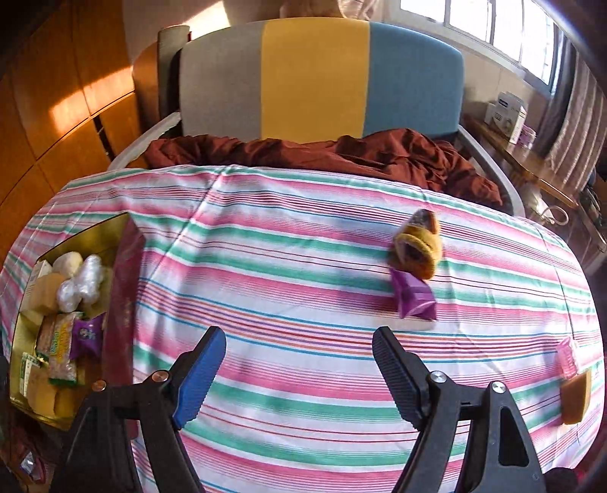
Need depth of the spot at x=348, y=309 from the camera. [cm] About 23.0 centimetres
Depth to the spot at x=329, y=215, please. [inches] About 12.1 inches
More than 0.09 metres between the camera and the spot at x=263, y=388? Yes
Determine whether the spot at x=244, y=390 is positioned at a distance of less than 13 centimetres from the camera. No
